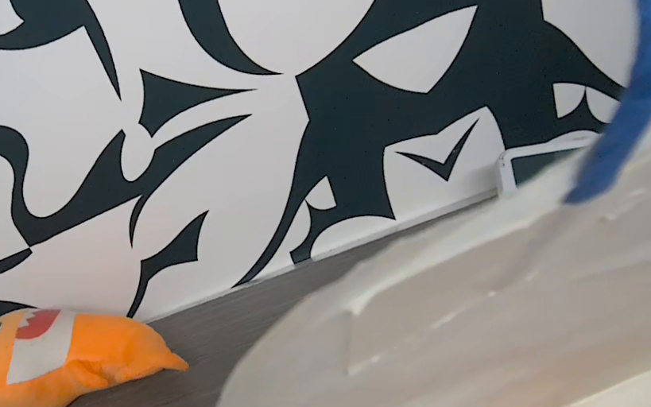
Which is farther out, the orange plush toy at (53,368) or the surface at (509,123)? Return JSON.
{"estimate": "surface at (509,123)"}
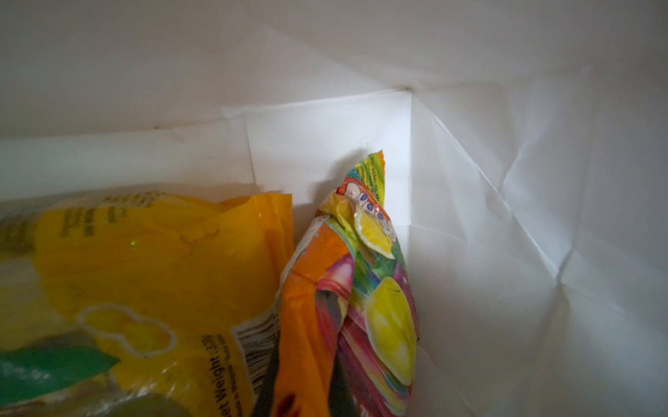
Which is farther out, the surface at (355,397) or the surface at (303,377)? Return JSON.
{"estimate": "surface at (355,397)"}
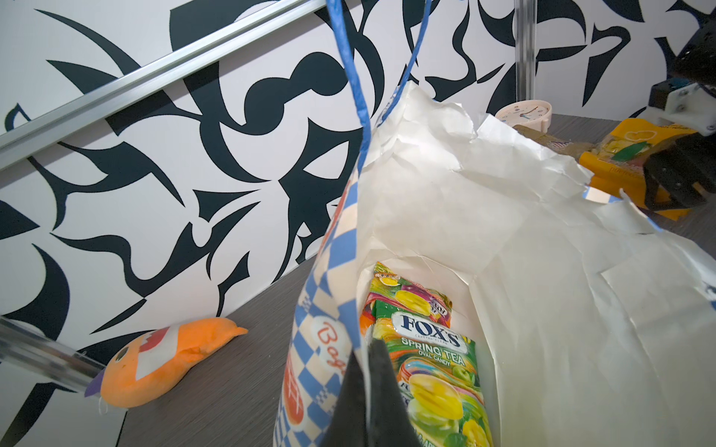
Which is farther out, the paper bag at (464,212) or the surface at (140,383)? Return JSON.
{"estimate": "surface at (140,383)"}
